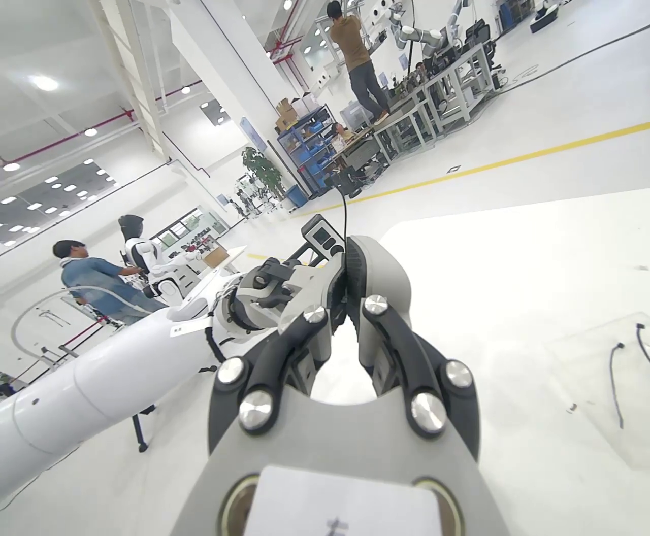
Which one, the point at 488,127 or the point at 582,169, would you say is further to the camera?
the point at 488,127

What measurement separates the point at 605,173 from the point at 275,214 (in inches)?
212.94

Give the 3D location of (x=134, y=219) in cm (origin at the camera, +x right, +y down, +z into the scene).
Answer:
(-205.3, -30.6, 221.4)

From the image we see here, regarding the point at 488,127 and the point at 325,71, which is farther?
the point at 325,71

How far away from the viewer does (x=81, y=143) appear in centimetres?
487.3

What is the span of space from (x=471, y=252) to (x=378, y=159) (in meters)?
4.016

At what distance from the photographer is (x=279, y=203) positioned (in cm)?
555.1

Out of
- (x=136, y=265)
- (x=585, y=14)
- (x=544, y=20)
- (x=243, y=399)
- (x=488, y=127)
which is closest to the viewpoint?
(x=243, y=399)

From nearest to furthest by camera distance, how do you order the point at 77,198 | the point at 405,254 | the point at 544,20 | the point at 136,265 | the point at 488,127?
the point at 405,254 < the point at 136,265 < the point at 488,127 < the point at 544,20 < the point at 77,198

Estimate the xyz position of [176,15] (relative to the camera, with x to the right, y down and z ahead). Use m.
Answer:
(-2.532, -3.546, 3.400)

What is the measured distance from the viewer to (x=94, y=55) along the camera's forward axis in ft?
12.624

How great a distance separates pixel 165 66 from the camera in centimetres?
464.3

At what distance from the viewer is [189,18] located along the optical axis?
137.37 inches

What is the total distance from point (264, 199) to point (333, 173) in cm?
253.2

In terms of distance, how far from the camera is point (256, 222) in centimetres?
579.2

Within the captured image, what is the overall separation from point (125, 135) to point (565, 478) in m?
8.056

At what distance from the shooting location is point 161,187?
5563mm

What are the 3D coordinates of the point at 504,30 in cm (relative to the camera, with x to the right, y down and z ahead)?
(314.4, -434.2, 446.3)

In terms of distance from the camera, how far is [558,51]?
10.844 feet

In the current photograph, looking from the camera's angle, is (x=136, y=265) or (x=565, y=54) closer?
(x=136, y=265)

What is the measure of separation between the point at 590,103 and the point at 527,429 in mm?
2958

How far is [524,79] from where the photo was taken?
336.2 cm

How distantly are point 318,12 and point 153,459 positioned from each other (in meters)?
7.781
